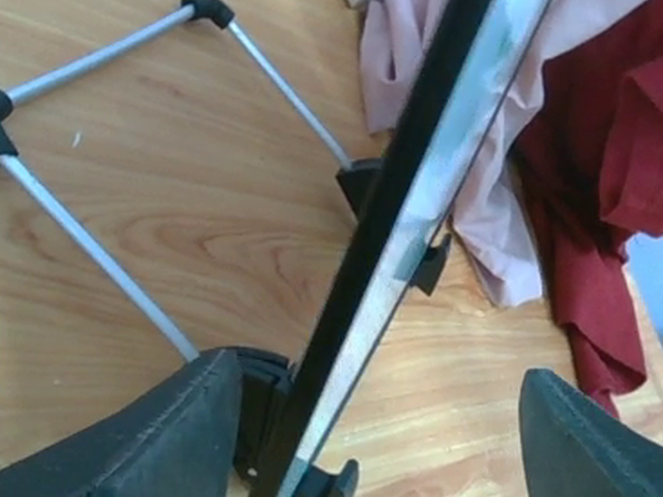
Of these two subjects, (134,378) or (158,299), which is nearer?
(134,378)

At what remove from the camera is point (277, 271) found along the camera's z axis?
12.61 inches

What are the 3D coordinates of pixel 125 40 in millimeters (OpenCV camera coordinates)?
(-78, -79, 305)

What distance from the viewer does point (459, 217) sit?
0.463 m

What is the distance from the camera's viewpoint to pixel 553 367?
0.516m

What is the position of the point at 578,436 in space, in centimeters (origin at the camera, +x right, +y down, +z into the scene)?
(3.3, 2.5, 10.1)

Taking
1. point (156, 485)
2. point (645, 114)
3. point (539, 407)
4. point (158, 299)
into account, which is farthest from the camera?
point (645, 114)

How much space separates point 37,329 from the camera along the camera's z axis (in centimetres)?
22.1

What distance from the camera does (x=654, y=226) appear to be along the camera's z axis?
42.2cm

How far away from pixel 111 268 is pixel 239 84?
5.38 inches

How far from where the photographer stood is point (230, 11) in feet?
1.208

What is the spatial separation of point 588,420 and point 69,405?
6.16 inches

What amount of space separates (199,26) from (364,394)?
17.7 centimetres

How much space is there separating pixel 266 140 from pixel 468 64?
25.4 cm

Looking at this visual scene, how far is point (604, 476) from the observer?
0.089m

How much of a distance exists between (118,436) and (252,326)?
19.2cm

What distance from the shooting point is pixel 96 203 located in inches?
10.20

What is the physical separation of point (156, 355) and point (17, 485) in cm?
16.7

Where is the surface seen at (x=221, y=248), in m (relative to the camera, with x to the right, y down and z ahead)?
(-0.041, 0.000, 0.299)

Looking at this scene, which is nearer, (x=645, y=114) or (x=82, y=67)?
(x=82, y=67)

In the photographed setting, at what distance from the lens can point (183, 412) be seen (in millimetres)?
111

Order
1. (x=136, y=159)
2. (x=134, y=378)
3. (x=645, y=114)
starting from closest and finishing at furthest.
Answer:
(x=134, y=378) → (x=136, y=159) → (x=645, y=114)

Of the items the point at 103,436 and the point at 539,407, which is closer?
the point at 103,436
